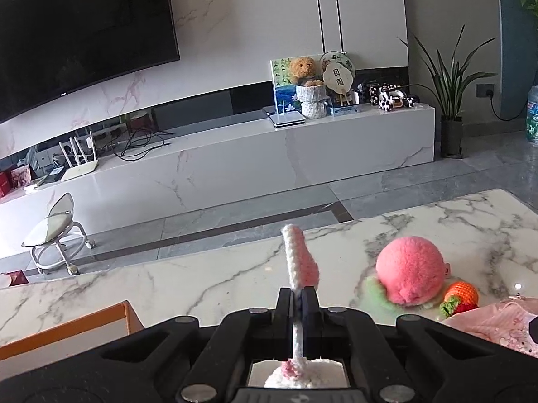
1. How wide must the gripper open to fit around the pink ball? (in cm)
7.5
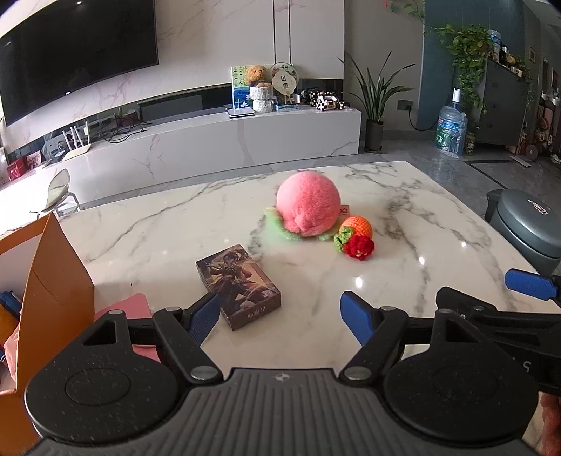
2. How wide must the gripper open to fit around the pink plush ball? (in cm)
7.5
